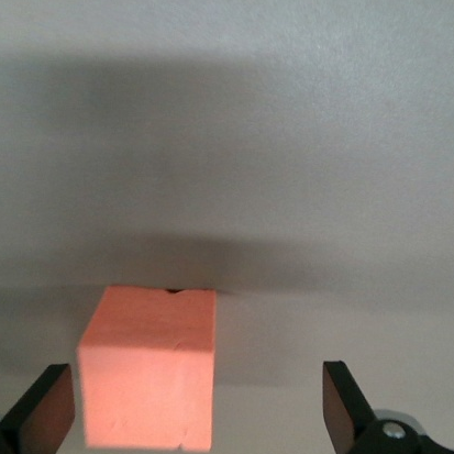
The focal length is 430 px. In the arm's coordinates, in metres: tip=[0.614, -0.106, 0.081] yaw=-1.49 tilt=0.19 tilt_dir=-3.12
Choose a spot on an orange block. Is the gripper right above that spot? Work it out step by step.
Orange block: pixel (147, 344)
Spot straight below the gripper: (208, 274)
Gap right in the picture ≈ -0.026 m
Gap up in the picture ≈ -0.010 m
Picture right, in the arm's axes = (cos(yaw), sin(yaw)) = (cos(-1.49), sin(-1.49)) = (0.081, -0.997)
Picture up, in the arm's axes = (-sin(yaw), cos(yaw)) = (0.997, 0.081)
Move = gap right × picture right + gap up × picture up = -0.026 × (0.081, -0.997) + (-0.010) × (0.997, 0.081) = (-0.012, 0.025) m
Goal = tip + move = (0.614, -0.106) + (-0.012, 0.025) = (0.602, -0.081) m
Distance to move = √((-0.012)² + 0.025²) = 0.028 m
Lined up (within 0.02 m)? 0.028 ≥ 0.02, so no
